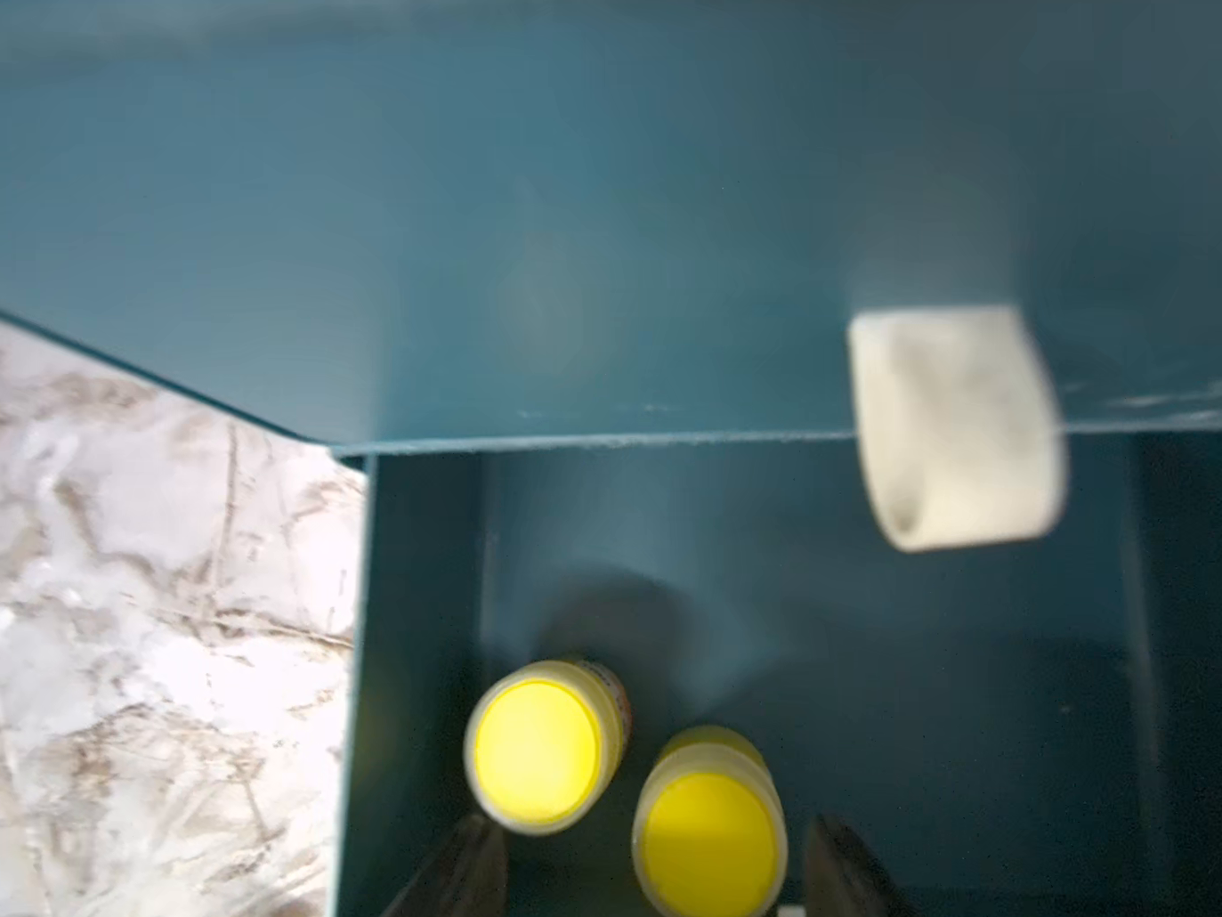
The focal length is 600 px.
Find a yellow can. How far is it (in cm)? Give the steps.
Pixel: (710, 848)
Edge pixels: (633, 830), (785, 830)
Apparent size = 785 − 633 = 152 px
True size ≈ 3.2 cm
Distance = focal length × true size ÷ apparent size = 600 × 3.2 ÷ 152 = 12.6 cm
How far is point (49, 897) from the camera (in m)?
0.25
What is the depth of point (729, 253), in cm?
5.1
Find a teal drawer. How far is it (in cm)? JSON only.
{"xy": [1096, 722], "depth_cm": 15.2}
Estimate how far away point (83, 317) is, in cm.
6.2
